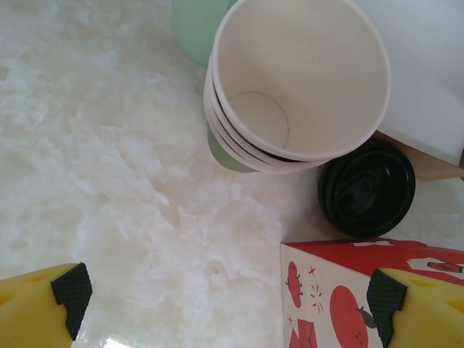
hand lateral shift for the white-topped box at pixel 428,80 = Right: 20 cm
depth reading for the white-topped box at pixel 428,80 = 28 cm
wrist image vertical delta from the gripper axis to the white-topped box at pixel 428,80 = Up: 3 cm
